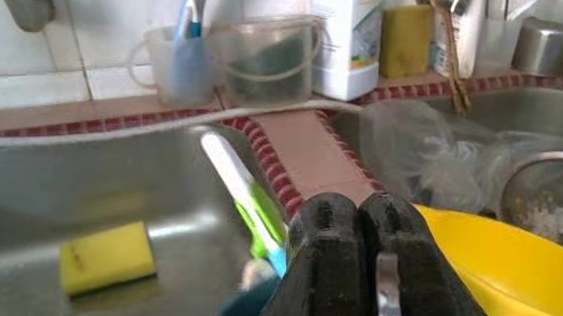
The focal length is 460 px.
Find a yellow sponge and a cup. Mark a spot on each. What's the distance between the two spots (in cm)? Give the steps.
Yellow sponge: pixel (111, 257), depth ≈ 50.7 cm
Cup: pixel (183, 73), depth ≈ 50.9 cm
Offset across the image ≈ 21.8 cm
Depth offset = 50.9 - 50.7 = 0.2 cm
Straight-line distance = sqrt(offset across the image^2 + depth offset^2) = sqrt(21.8^2 + 0.2^2) = 21.8 cm
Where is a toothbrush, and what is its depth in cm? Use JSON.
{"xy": [254, 205], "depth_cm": 16.6}
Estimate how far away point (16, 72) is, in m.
0.508
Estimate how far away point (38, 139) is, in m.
0.465
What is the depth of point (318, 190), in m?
0.386
